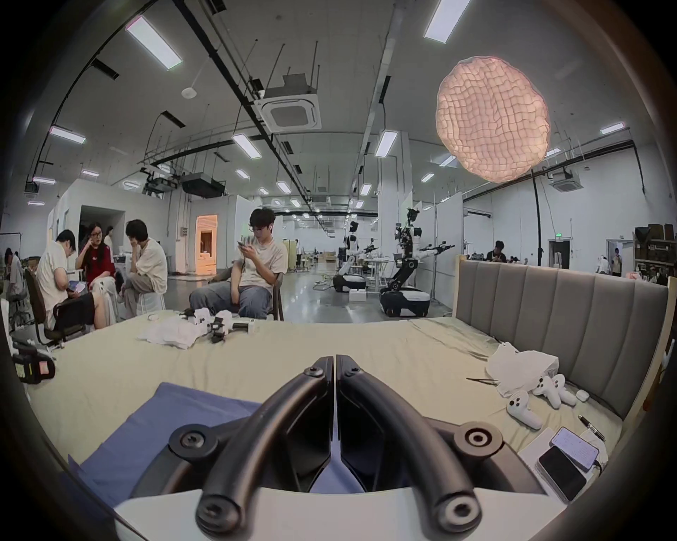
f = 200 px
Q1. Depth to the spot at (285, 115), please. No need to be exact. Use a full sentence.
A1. The camera sees the spot at (285, 115) at a depth of 271 centimeters.

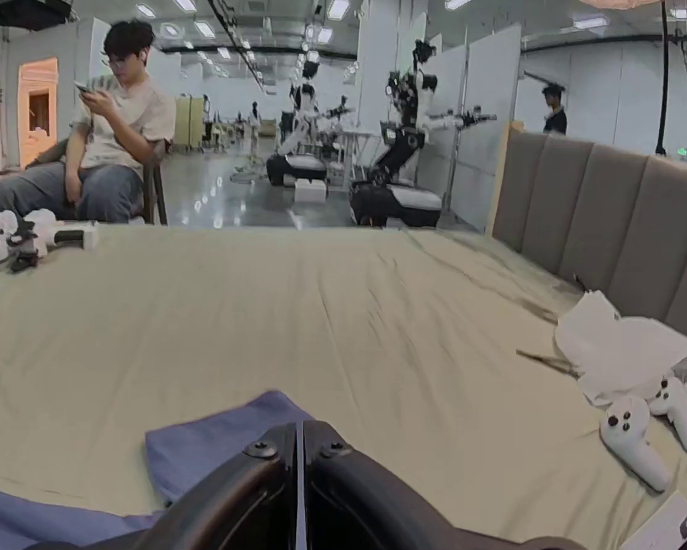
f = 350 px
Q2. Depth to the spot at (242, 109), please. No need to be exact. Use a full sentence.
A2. The camera sees the spot at (242, 109) at a depth of 641 centimeters.

